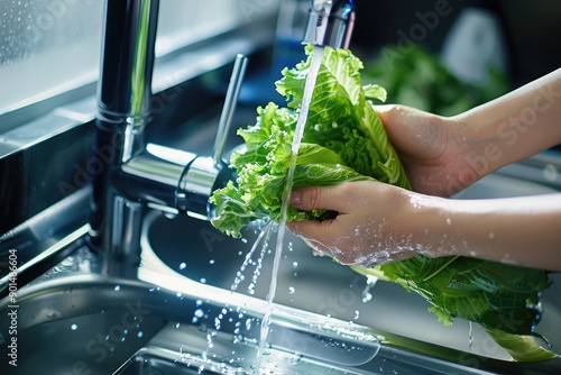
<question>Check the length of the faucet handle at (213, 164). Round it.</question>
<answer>0.15 metres</answer>
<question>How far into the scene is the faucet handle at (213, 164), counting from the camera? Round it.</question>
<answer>1.01 metres</answer>
